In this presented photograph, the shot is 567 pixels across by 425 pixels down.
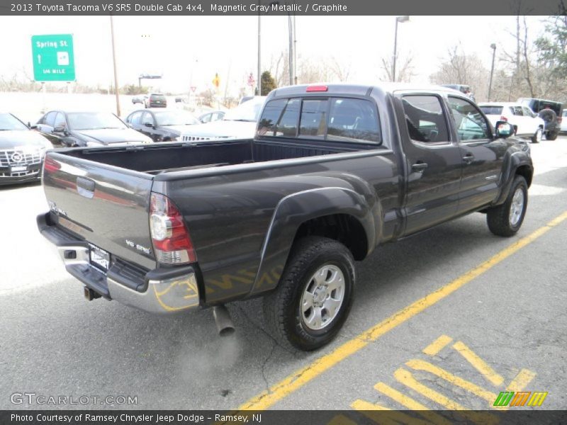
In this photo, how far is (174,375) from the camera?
2963 mm

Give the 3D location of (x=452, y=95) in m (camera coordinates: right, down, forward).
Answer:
(1.73, -1.20, 4.59)

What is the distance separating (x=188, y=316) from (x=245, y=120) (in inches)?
290

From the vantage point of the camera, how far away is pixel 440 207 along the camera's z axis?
4.27 meters

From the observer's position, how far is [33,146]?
9320 millimetres

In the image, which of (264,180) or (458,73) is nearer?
(264,180)

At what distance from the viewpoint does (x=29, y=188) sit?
30.2ft

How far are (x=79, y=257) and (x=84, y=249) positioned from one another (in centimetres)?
9

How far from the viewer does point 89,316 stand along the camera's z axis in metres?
3.74

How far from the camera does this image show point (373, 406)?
2650mm

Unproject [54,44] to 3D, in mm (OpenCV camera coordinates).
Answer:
(-11547, -8468, 22578)

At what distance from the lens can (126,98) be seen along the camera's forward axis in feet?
172

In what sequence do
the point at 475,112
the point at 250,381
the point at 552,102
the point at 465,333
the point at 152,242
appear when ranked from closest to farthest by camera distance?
the point at 152,242 < the point at 250,381 < the point at 465,333 < the point at 475,112 < the point at 552,102

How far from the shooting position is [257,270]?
272 centimetres

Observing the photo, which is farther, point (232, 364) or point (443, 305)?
point (443, 305)

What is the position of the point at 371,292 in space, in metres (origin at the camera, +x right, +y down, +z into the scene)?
(0.83, 0.76, 4.23)

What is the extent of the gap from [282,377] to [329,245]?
940mm

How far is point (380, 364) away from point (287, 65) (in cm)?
4076

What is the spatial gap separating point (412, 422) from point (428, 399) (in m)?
0.25

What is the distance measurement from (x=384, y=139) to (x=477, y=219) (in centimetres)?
365

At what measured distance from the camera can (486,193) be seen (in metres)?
4.95

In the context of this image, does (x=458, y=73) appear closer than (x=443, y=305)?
No

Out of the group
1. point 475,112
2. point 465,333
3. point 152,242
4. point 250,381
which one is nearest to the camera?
point 152,242
